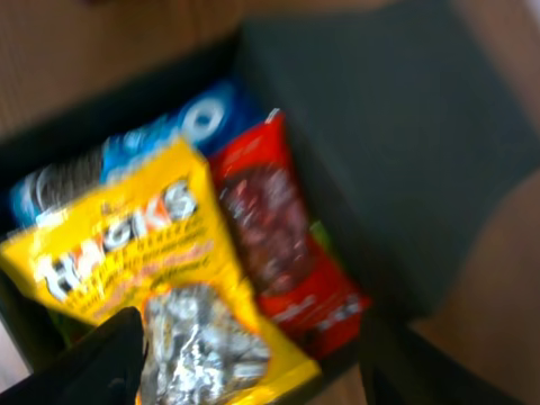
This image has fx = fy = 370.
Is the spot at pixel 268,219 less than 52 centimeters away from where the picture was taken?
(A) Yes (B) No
(A) Yes
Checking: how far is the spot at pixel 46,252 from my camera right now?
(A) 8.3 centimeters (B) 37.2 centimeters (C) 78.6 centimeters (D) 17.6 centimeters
(D) 17.6 centimeters
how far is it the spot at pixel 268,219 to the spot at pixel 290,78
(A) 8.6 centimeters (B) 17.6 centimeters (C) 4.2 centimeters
(A) 8.6 centimeters
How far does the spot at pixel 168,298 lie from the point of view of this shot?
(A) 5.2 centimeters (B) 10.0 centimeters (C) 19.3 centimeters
(C) 19.3 centimeters
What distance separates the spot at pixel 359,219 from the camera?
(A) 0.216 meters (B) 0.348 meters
(A) 0.216 meters
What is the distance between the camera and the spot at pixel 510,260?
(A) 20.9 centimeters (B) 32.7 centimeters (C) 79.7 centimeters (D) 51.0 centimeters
(B) 32.7 centimeters
